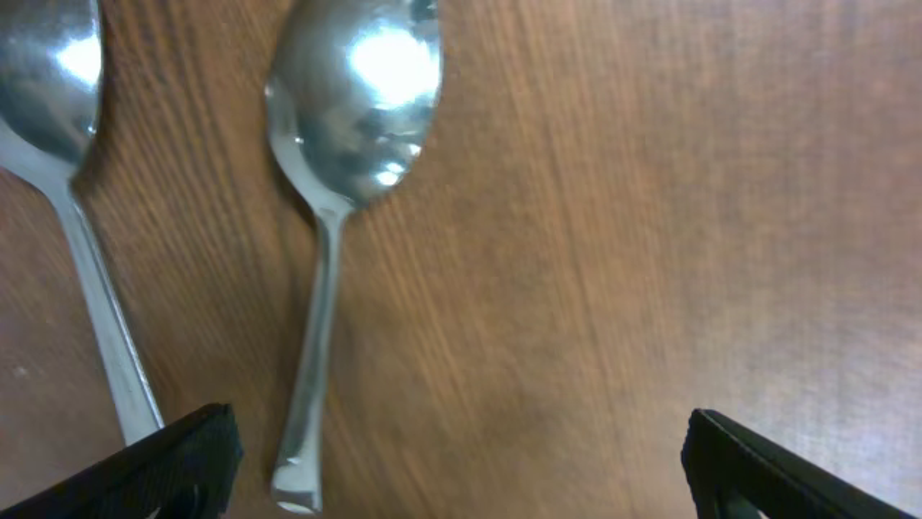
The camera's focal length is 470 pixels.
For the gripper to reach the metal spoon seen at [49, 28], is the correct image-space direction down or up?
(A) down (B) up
B
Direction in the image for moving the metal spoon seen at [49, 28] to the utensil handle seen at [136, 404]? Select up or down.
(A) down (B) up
A
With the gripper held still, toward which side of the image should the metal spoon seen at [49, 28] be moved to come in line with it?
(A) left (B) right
B
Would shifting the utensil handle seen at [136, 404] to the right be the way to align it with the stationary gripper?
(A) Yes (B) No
A
